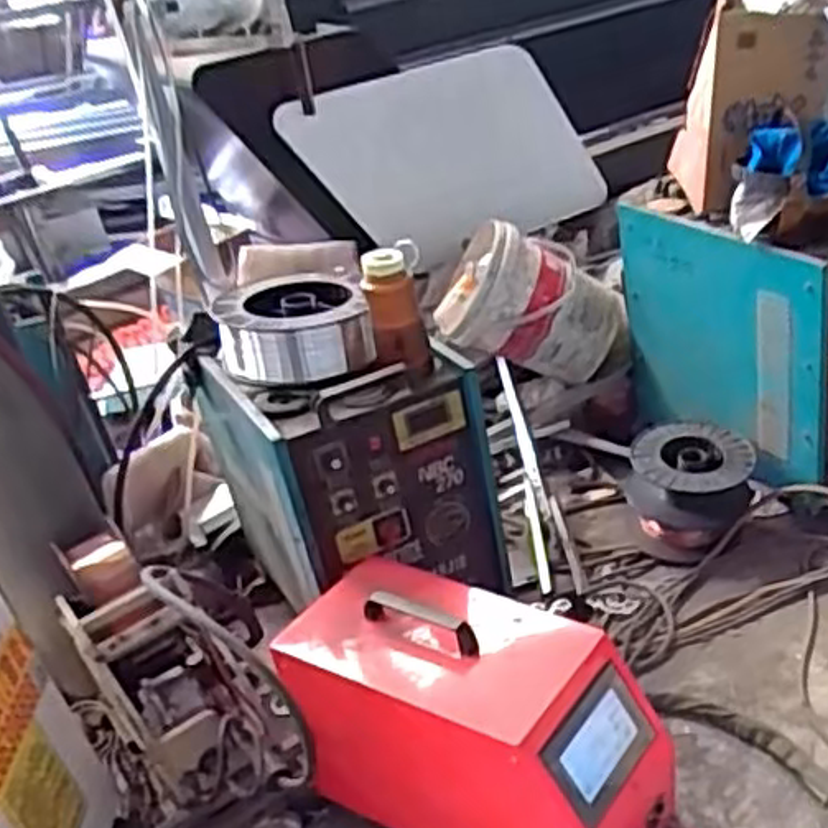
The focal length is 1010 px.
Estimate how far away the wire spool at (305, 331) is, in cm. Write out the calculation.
Edges: (219, 330), (373, 331)
Physical size ≈ 27.1 cm
Apparent size = √((373 − 219)² + (331 − 330)²) = 154 px
Depth = focal length × physical size / apparent size = 1010 × 27.1 / 154 = 177.7 cm
